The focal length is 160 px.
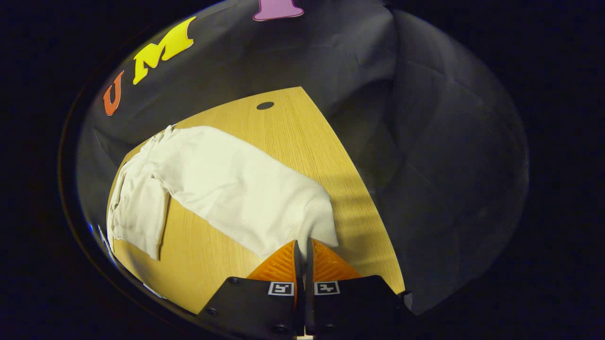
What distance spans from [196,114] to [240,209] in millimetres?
565

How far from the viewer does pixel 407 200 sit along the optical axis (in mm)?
503

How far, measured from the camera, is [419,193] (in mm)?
429

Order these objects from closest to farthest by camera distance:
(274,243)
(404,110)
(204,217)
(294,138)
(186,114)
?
(274,243) → (204,217) → (294,138) → (404,110) → (186,114)

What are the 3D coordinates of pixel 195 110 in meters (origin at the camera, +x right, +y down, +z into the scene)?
(-0.443, -0.294, 0.455)

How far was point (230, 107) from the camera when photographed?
43.5 centimetres

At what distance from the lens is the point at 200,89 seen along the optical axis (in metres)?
0.38

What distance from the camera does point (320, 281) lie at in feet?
0.24

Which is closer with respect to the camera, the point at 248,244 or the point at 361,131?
the point at 248,244

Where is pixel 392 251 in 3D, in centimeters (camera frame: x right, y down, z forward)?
(11.3, 11.2, 14.4)

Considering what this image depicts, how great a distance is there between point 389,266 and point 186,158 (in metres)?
0.43

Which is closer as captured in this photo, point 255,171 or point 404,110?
point 255,171

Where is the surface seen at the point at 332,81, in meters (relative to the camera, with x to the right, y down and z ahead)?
(0.104, -0.373, 0.439)

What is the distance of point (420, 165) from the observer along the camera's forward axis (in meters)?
0.40

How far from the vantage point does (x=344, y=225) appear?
0.582 feet

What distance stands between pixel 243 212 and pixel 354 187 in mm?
163

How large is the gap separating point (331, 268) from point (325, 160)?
0.629 feet

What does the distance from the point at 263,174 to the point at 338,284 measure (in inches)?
8.01

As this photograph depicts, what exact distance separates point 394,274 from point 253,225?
0.20 m

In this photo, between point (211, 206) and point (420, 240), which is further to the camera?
point (420, 240)

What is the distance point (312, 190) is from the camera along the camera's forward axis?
0.630 feet

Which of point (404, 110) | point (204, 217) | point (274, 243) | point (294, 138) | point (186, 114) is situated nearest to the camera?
point (274, 243)

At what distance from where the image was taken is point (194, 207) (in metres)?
0.20
